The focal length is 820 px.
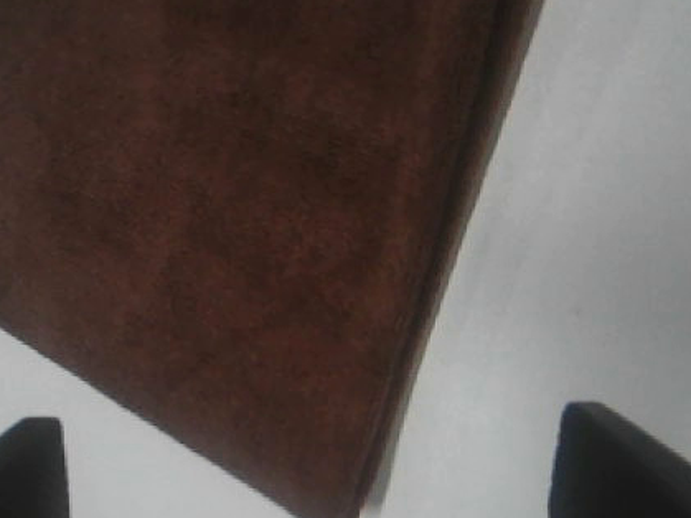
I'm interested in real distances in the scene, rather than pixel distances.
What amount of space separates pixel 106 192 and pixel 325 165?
0.075 meters

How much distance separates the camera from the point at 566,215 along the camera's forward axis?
0.180 m

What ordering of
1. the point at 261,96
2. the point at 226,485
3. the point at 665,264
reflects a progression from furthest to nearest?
1. the point at 226,485
2. the point at 261,96
3. the point at 665,264

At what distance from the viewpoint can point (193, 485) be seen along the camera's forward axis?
24.6 centimetres

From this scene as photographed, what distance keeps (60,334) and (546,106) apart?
16.3 centimetres

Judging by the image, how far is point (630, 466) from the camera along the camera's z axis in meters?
0.099

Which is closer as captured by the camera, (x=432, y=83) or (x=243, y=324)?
(x=432, y=83)

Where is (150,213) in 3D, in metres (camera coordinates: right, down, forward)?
(-0.055, -0.013, 0.230)

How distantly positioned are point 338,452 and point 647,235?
88 millimetres

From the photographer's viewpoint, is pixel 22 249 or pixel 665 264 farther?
pixel 22 249

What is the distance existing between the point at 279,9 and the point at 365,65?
0.028 metres

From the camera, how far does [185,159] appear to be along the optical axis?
22.1cm

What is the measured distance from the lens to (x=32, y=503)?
103 millimetres

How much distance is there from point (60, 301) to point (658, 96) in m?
0.179

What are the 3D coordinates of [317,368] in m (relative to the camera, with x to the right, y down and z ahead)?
(-0.007, 0.027, 0.206)

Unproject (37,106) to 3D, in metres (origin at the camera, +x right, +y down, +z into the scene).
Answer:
(-0.094, -0.046, 0.247)

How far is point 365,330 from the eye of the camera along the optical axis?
197mm

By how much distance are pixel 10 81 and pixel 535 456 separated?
18.8cm

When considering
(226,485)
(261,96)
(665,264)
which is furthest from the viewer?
(226,485)

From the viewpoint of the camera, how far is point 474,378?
0.643ft

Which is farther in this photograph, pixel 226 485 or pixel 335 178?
pixel 226 485

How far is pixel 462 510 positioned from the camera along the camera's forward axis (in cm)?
20.3

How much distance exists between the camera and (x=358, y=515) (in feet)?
0.685
